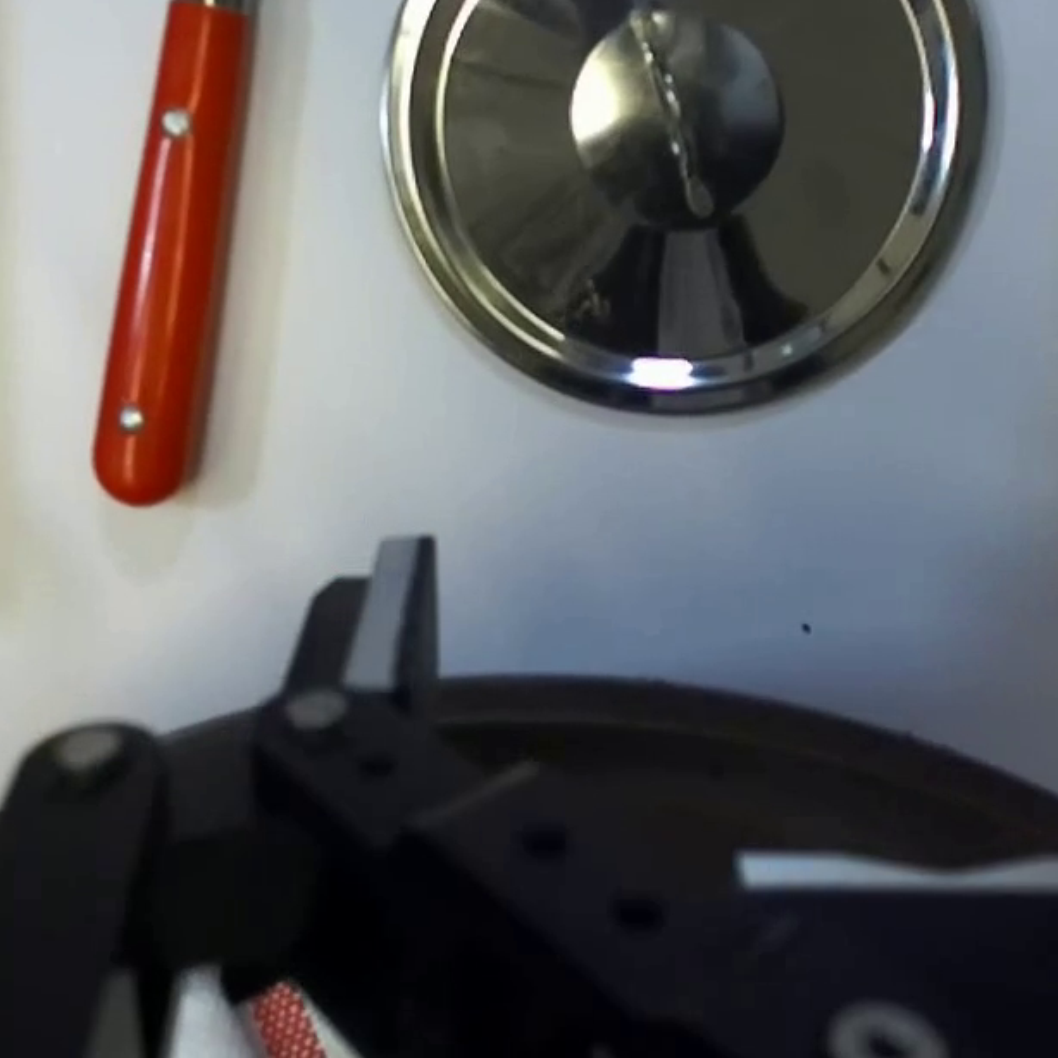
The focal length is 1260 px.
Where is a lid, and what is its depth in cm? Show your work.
Position in the image: (686, 97)
Edges: (386, 118), (984, 118)
Apparent size = 984 - 386 = 598 px
Real size ~ 9.9 cm
Depth = focal length * real size / apparent size = 1260 * 9.9 / 598 = 20.9 cm
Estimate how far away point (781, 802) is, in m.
0.208
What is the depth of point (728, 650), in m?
0.230
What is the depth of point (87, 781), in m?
0.101
